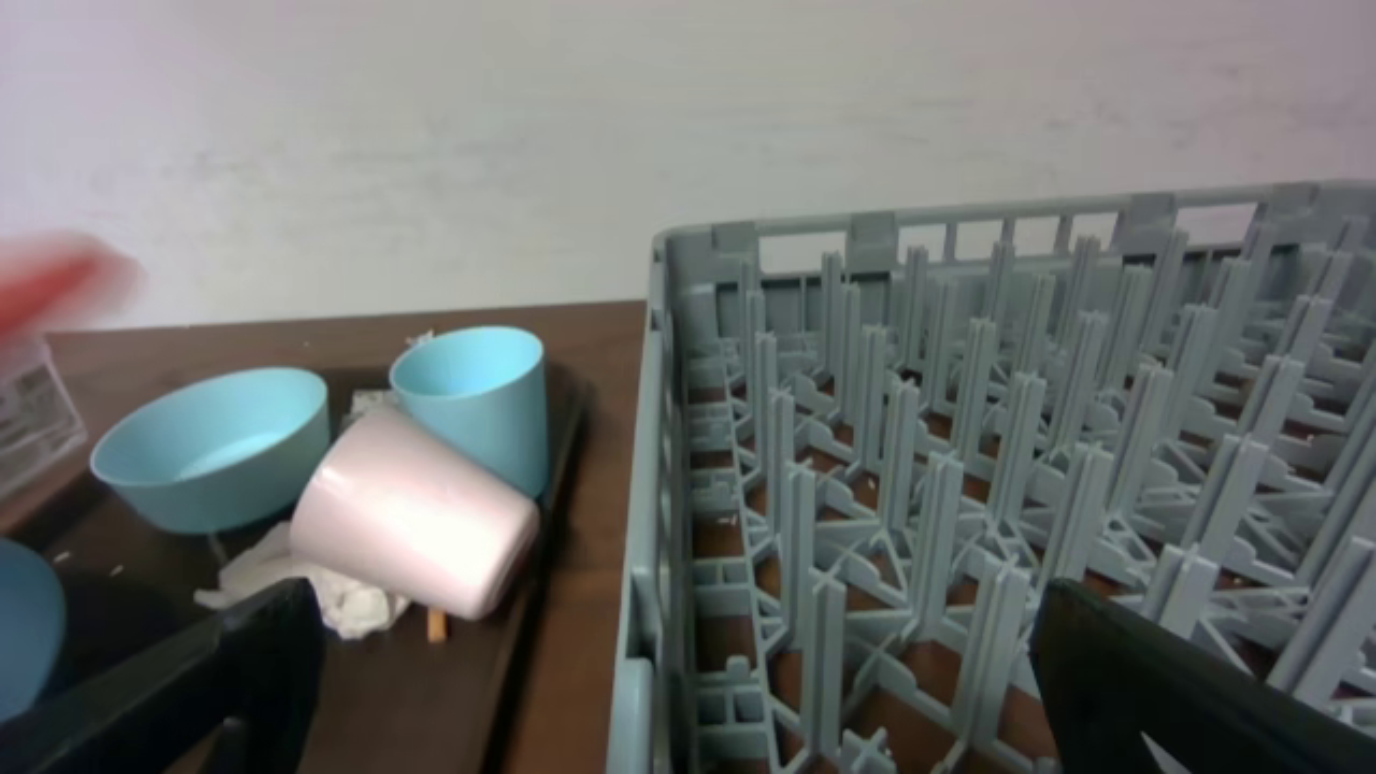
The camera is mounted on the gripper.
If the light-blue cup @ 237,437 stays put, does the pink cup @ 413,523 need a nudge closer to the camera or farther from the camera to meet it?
Farther.
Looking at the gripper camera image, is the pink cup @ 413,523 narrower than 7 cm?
No.
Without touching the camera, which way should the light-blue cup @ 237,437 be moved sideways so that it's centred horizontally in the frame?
Right.
